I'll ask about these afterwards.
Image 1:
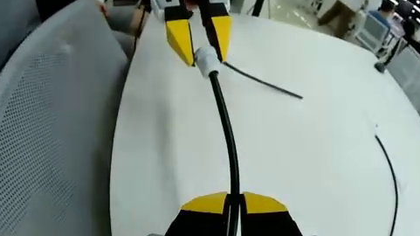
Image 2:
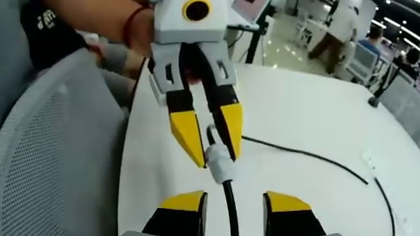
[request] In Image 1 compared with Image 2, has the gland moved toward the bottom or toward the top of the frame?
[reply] toward the top
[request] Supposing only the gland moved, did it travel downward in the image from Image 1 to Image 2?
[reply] yes
